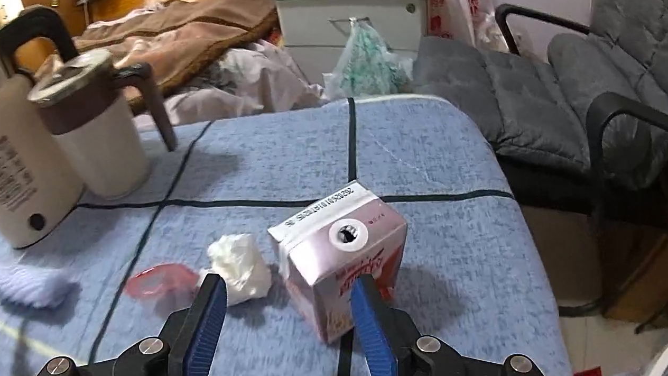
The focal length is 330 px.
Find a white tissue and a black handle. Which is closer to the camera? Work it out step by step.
White tissue: pixel (237, 258), depth: about 17.9 cm
Black handle: pixel (40, 21), depth: about 22.4 cm
Comparison: 17.9 < 22.4
Closer to the camera: white tissue
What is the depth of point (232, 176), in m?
0.283
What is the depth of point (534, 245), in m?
0.184
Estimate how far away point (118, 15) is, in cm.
141.9
